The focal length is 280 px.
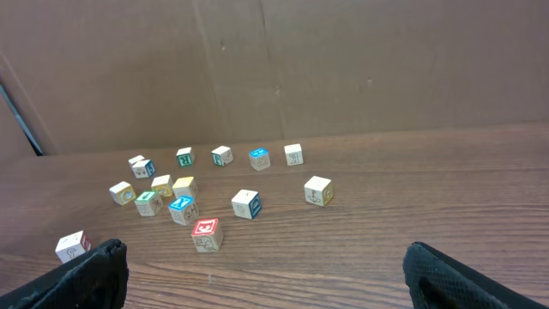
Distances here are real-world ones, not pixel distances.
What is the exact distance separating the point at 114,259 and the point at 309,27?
21.29 inches

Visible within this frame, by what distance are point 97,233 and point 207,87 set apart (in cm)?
37.1

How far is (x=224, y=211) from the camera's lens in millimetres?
434

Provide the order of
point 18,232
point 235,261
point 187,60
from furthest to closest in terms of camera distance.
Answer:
point 187,60, point 18,232, point 235,261

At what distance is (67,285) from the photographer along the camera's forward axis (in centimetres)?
6.6

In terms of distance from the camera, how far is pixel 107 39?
0.66 meters

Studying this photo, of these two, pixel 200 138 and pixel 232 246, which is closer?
pixel 232 246

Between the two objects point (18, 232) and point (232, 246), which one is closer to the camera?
point (232, 246)

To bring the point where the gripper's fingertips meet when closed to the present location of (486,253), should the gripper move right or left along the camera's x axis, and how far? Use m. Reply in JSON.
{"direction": "right", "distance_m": 0.222}

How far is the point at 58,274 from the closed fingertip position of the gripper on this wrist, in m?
0.06

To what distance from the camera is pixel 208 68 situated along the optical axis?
0.62m

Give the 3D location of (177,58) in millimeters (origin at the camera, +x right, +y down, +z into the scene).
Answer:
(-216, -216, 633)

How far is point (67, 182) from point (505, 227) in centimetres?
82.0

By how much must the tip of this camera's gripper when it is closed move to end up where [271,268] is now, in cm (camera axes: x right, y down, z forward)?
(0.0, 9.7, 22.4)

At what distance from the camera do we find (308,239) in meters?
0.35

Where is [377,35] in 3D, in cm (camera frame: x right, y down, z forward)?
(19.6, -21.8, 51.2)

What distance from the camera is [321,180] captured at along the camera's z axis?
406mm

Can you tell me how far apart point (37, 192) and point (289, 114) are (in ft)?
1.98

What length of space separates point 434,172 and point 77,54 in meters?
0.85

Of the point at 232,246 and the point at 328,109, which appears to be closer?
the point at 232,246

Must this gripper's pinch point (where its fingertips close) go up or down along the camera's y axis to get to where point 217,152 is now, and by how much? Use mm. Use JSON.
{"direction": "up", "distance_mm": 37}

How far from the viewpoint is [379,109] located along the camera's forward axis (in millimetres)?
571

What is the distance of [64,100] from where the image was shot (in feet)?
2.63

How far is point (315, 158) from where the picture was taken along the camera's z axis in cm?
53.9

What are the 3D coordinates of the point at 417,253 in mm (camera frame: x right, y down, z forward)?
(46, 32, 88)

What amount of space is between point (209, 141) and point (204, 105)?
3.80 inches

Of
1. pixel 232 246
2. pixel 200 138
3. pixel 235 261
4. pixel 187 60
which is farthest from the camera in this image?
pixel 200 138
